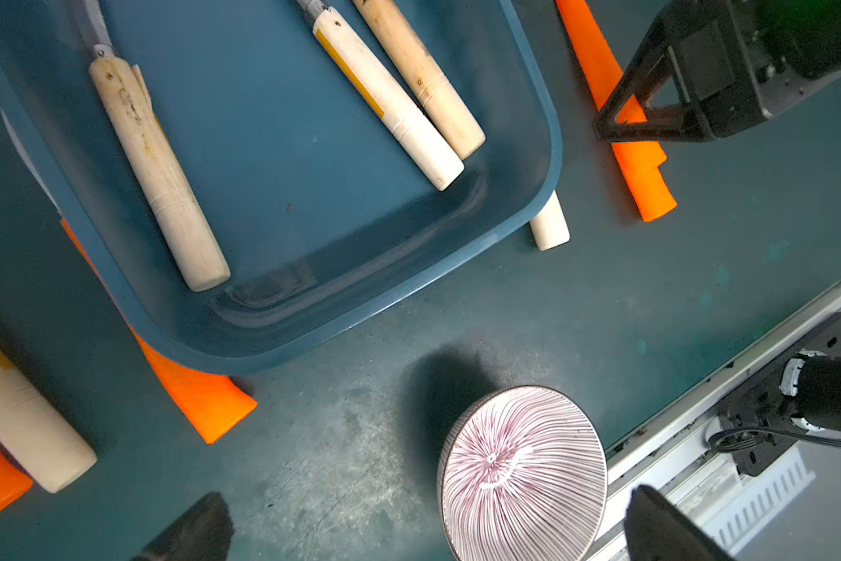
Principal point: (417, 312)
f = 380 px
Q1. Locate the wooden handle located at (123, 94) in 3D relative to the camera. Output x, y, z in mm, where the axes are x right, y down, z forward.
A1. (-161, -111, 210)

